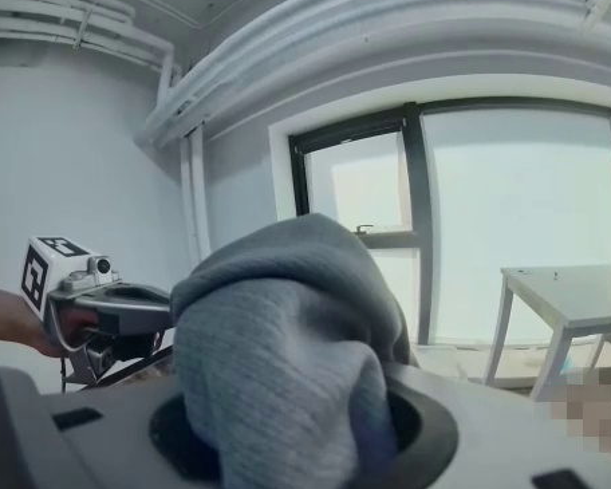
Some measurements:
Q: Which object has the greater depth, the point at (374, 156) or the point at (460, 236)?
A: point at (374, 156)
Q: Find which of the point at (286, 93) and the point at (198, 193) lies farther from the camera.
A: point at (198, 193)
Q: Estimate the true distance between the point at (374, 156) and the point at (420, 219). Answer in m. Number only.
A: 0.54
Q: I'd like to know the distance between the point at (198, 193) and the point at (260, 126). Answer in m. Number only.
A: 0.71
